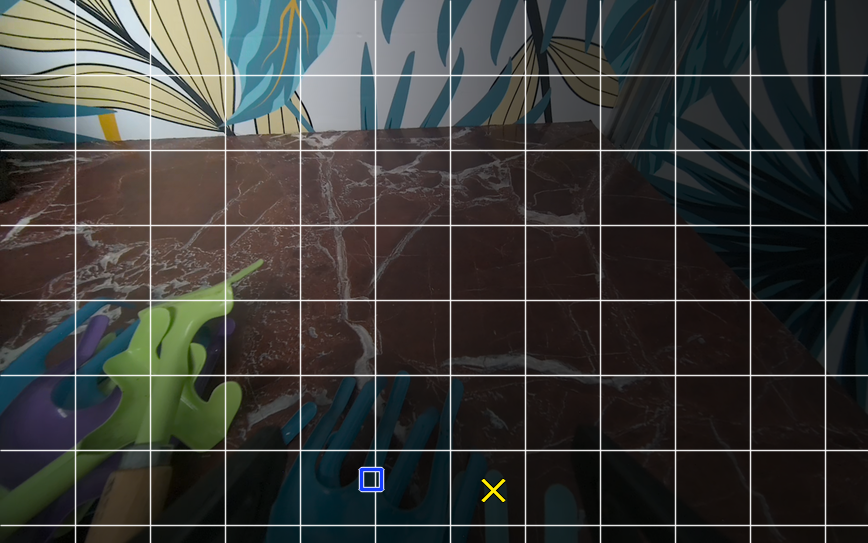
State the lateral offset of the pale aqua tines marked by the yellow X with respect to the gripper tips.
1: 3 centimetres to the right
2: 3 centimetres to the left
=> 1
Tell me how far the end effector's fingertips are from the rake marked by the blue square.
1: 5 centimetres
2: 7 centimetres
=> 2
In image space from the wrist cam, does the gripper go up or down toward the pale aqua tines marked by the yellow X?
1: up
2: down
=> 2
